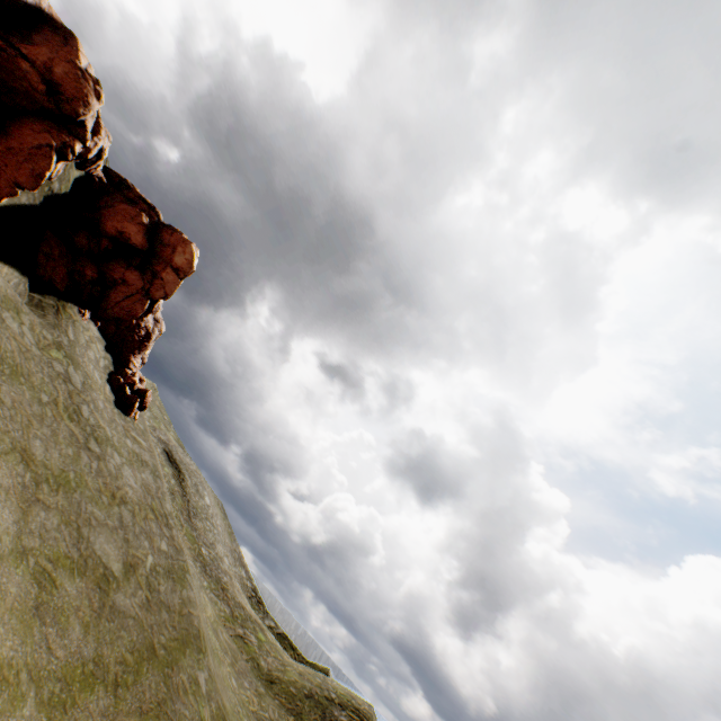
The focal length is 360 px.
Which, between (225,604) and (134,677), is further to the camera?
(225,604)

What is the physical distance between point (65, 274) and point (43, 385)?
761 cm

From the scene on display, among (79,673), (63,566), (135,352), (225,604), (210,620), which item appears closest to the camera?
(79,673)

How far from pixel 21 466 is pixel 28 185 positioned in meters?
11.7

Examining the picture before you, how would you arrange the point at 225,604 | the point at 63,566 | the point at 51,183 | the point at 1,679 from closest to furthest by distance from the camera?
1. the point at 1,679
2. the point at 63,566
3. the point at 51,183
4. the point at 225,604

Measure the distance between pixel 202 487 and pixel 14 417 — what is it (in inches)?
1518

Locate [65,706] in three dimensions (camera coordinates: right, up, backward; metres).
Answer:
(-7.69, -9.05, -9.41)

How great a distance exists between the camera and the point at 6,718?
7.43 meters

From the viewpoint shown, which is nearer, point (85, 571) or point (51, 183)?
point (85, 571)

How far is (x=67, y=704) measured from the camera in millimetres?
9484

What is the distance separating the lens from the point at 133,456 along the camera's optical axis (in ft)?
65.4

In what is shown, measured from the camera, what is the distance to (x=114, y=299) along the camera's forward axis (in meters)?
22.6

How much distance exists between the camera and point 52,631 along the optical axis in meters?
10.1

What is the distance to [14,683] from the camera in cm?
800

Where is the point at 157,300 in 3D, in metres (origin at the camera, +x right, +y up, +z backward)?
(-14.05, 4.16, -24.91)

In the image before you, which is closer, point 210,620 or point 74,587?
point 74,587

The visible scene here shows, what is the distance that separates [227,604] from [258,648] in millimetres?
4542

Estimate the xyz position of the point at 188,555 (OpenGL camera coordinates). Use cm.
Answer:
(-1506, -1714, -3161)

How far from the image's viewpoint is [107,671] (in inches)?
447

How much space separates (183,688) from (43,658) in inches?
296

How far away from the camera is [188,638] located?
16.5 meters

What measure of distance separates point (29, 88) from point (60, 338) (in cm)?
1017

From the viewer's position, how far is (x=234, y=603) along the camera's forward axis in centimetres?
3375
